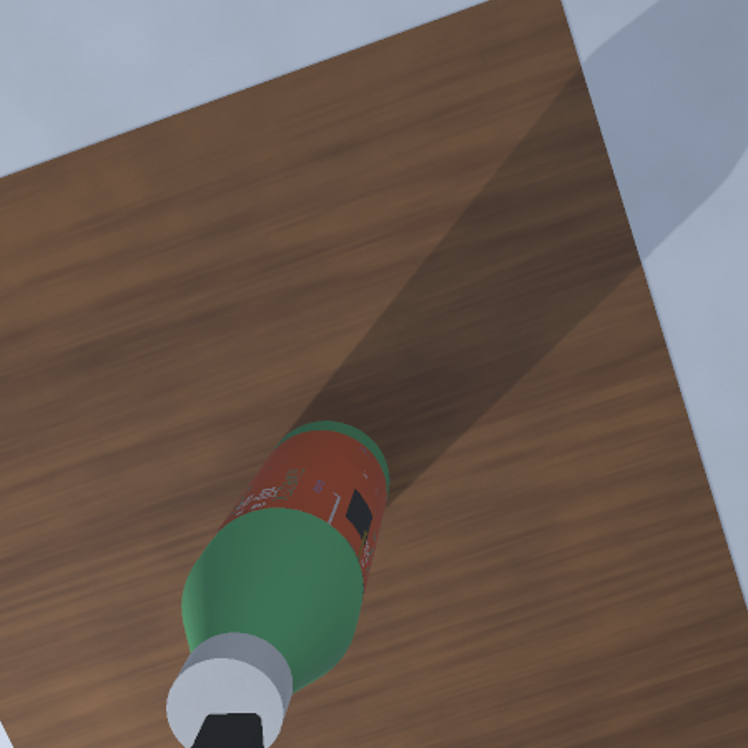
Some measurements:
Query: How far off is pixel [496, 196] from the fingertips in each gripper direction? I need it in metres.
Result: 0.001 metres left, 0.065 metres up and 0.272 metres forward
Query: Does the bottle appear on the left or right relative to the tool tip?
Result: left
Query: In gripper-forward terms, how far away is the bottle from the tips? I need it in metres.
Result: about 0.129 metres
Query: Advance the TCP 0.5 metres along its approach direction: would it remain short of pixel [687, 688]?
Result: no
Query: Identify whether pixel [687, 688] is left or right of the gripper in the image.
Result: right
